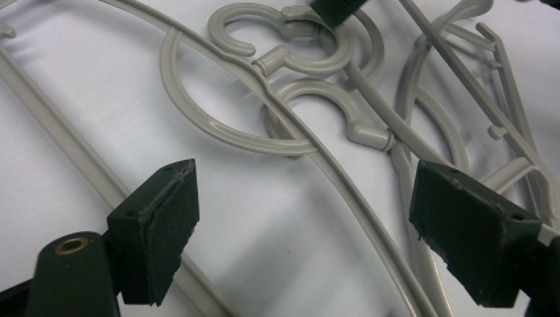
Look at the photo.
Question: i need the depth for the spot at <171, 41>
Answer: 194 mm

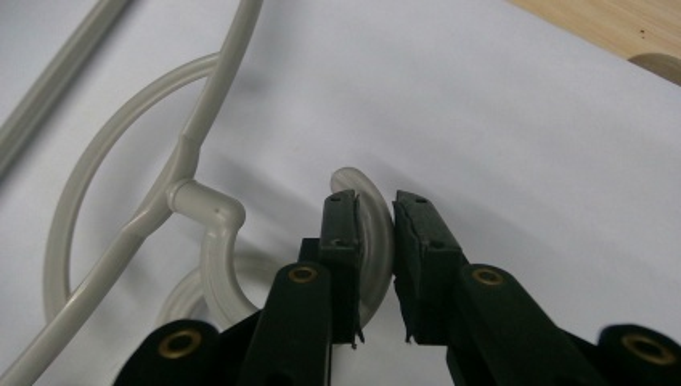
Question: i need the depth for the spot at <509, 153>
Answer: 165 mm

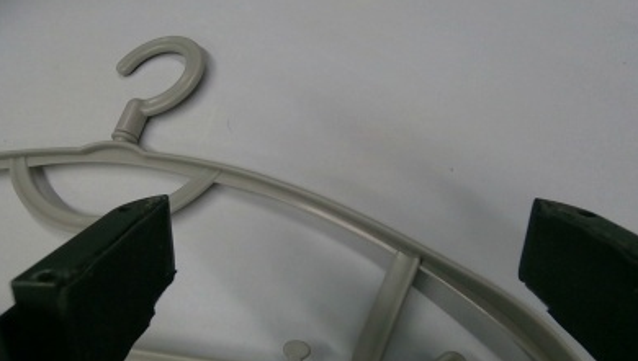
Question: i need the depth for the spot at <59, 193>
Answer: 191 mm

